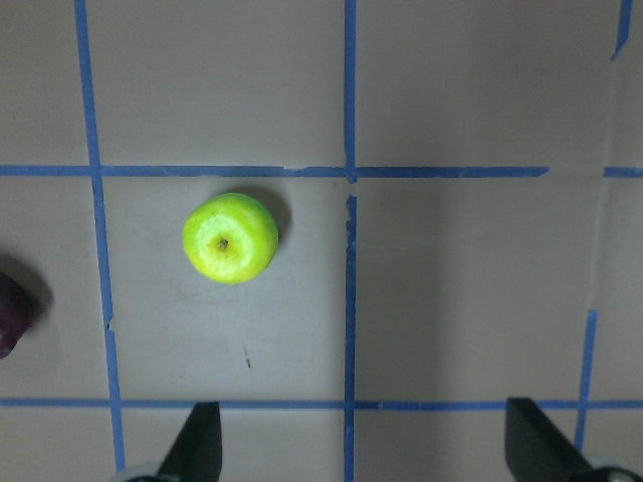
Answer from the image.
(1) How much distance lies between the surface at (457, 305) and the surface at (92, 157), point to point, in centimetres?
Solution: 37.7 centimetres
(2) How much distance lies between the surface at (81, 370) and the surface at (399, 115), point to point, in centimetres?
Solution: 40.4 centimetres
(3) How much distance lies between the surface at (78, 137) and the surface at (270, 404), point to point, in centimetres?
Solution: 32.0 centimetres
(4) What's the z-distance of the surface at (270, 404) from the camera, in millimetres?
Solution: 483 millimetres
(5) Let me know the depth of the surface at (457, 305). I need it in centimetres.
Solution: 46.2 centimetres
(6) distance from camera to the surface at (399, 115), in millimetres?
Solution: 427 millimetres
